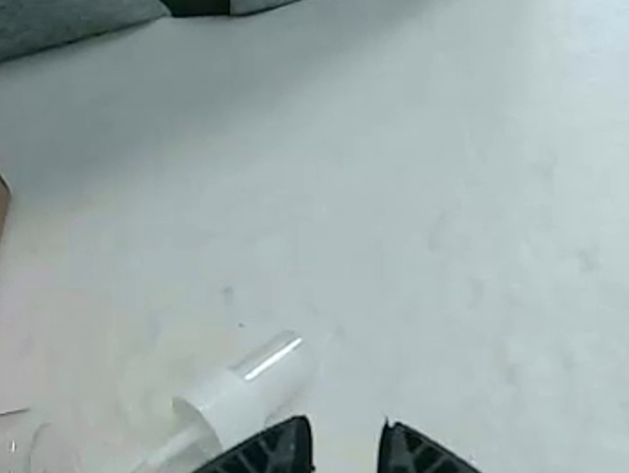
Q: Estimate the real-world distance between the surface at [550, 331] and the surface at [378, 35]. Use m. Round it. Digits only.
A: 0.21
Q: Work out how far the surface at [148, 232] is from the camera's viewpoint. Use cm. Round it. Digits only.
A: 33
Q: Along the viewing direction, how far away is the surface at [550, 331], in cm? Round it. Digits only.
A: 24
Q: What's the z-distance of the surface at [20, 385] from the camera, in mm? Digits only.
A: 286
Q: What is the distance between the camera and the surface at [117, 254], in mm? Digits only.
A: 329
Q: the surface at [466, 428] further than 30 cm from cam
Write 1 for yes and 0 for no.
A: 0
